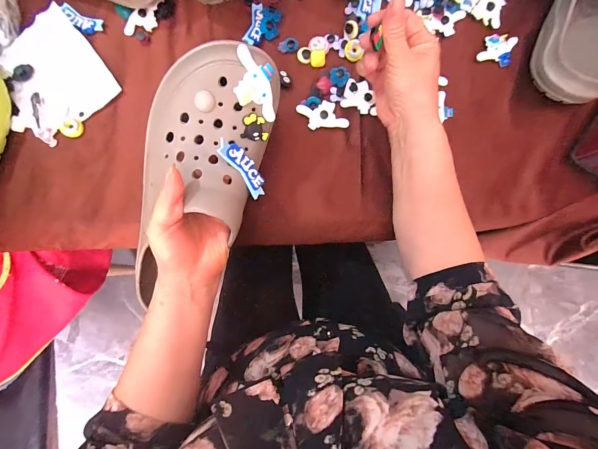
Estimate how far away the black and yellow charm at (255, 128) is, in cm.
27.5
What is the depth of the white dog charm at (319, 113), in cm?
35.5
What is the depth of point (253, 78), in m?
0.26
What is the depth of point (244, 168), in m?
0.27
